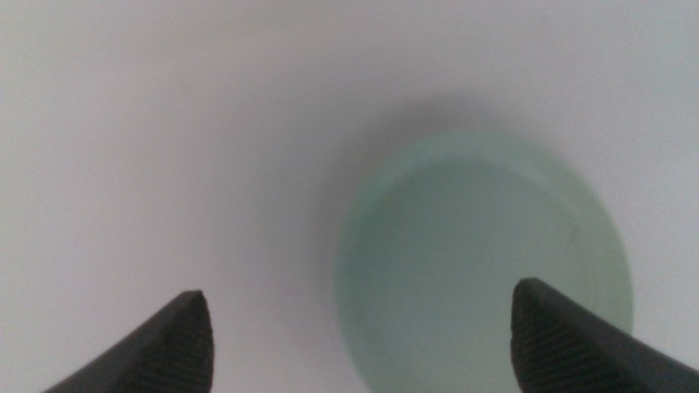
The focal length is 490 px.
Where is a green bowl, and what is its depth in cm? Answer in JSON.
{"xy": [480, 262], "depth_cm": 32.6}
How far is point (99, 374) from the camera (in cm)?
8.1
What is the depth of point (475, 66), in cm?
36.9
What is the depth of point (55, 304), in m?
0.276
